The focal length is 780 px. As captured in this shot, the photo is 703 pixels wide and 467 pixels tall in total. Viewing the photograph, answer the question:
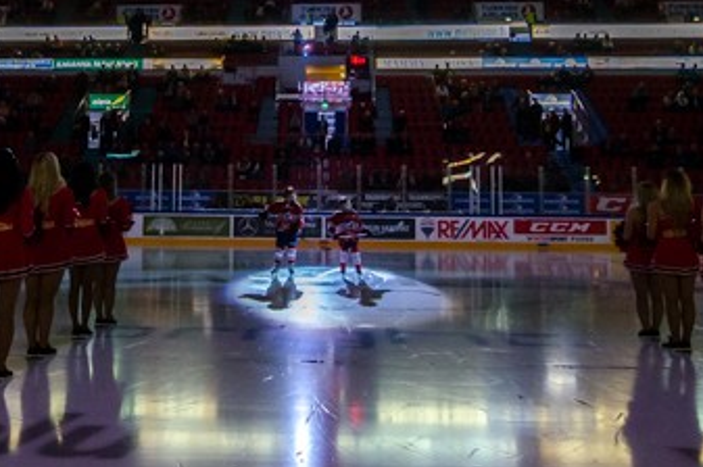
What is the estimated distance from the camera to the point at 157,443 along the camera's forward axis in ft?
14.3

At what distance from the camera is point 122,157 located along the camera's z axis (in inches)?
821

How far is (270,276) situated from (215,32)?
15.9 meters

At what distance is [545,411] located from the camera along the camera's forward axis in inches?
206

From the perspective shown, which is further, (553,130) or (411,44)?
(411,44)

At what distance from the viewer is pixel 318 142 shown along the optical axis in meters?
22.0

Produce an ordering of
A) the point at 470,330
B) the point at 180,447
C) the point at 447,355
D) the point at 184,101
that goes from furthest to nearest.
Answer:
the point at 184,101 → the point at 470,330 → the point at 447,355 → the point at 180,447

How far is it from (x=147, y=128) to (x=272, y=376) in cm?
1825

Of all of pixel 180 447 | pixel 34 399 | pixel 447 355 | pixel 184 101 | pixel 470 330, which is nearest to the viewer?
pixel 180 447

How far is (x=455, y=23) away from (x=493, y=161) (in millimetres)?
8799

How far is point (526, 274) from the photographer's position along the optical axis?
1409 centimetres

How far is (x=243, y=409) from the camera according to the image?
5076 millimetres

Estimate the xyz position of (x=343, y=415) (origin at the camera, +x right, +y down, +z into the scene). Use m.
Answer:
(-0.07, 1.10, 4.99)

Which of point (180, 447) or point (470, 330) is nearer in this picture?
point (180, 447)

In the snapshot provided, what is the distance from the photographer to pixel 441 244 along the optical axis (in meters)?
19.4

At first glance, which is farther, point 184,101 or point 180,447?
point 184,101

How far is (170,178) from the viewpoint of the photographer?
20563mm

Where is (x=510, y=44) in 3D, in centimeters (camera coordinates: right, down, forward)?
(532, -644, 2625)

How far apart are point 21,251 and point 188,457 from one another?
2434mm

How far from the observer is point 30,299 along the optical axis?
21.5 feet

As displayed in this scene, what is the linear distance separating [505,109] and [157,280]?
15255 mm

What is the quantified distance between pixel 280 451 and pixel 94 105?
75.2ft

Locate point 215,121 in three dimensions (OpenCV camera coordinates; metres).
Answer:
(-4.30, -3.54, 24.05)
